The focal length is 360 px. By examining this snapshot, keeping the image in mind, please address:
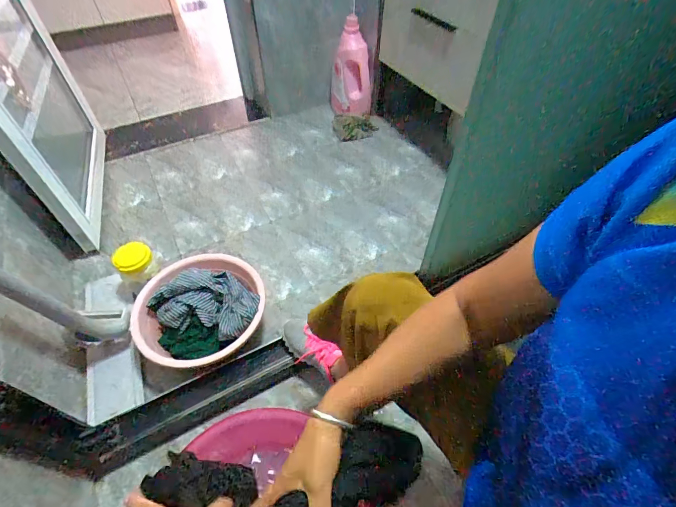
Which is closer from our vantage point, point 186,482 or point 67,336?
point 186,482

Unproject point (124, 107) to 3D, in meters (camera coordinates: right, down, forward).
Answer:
(-0.918, -0.629, 1.544)

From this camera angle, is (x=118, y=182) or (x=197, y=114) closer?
(x=118, y=182)

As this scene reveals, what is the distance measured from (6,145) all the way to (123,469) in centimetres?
77.2

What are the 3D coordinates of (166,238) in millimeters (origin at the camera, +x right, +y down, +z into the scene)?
(-553, -47, 1157)

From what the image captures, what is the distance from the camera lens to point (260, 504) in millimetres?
381

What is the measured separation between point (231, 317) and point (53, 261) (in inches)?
22.30

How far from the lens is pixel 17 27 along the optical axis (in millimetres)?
1121

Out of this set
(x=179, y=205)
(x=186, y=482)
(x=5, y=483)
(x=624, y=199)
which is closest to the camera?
(x=624, y=199)

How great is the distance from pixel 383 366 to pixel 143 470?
68.3cm

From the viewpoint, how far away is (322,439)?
0.381 meters

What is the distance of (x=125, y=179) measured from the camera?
4.086 feet

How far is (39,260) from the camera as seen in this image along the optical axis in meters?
0.940

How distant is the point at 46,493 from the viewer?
59.5 cm

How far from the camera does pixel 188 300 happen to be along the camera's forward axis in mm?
856

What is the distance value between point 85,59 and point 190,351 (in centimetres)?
121.7

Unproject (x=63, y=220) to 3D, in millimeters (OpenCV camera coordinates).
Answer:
(-771, -91, 1008)

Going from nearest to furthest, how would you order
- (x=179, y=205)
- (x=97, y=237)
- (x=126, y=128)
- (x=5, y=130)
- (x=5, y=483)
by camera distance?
(x=5, y=483)
(x=5, y=130)
(x=97, y=237)
(x=179, y=205)
(x=126, y=128)

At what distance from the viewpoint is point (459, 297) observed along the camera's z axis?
1.338 ft

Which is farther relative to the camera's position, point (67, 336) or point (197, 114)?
point (197, 114)

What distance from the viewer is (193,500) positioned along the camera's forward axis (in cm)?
42.2

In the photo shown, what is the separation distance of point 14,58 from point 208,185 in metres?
0.722

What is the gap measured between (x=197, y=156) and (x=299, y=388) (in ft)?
2.995
